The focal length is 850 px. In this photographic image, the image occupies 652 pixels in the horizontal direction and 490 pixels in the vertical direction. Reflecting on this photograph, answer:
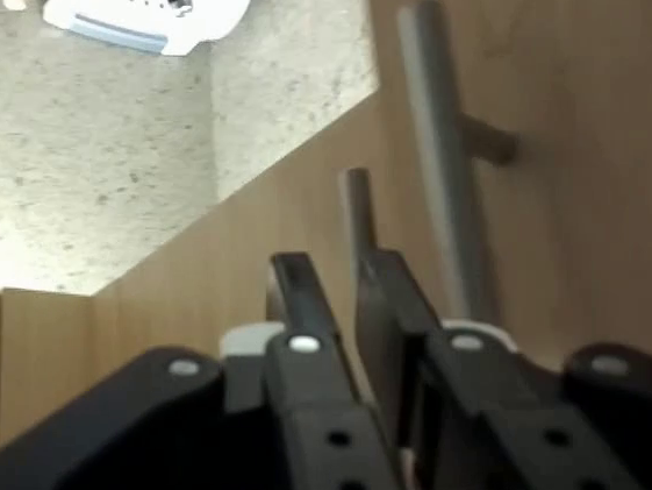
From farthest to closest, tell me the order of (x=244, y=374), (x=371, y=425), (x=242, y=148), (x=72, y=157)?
(x=242, y=148) > (x=72, y=157) > (x=244, y=374) > (x=371, y=425)

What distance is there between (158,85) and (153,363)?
104.2 centimetres

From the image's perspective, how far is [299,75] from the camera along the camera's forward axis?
99.4cm

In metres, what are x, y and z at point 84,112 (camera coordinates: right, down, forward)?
(-0.302, -0.166, 1.034)

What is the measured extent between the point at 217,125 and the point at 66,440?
1.058 metres

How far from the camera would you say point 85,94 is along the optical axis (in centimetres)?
104.3

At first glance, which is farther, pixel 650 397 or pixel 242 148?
pixel 242 148

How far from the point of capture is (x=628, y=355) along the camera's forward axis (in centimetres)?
13.2

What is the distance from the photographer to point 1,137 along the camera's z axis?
956 mm

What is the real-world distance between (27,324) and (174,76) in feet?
1.960

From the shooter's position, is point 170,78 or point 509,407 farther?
point 170,78

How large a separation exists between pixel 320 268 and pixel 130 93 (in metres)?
0.747

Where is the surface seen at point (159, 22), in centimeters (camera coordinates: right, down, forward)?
(-22.1, -29.6, 111.2)

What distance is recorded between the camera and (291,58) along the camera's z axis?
101.2cm

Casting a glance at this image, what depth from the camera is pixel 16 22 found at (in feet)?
3.337

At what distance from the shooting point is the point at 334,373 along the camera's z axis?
124 millimetres

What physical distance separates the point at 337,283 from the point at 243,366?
0.267 m

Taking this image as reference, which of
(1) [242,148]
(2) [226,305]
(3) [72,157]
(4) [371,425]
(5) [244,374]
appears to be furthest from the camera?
(1) [242,148]

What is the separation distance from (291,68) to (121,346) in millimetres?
512

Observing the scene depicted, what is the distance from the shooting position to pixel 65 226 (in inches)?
38.21

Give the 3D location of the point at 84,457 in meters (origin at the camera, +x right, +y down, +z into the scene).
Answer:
(-0.029, 0.025, 0.098)

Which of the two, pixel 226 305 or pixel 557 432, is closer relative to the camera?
pixel 557 432

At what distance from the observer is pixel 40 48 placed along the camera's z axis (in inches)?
40.31
